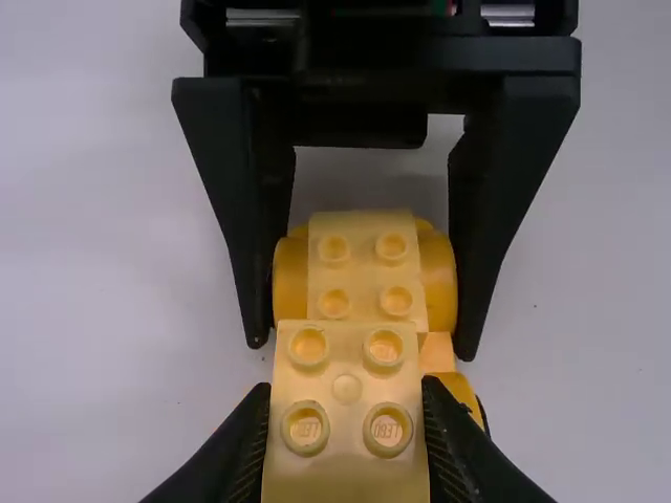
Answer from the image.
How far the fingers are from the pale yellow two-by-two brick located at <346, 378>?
0.4 in
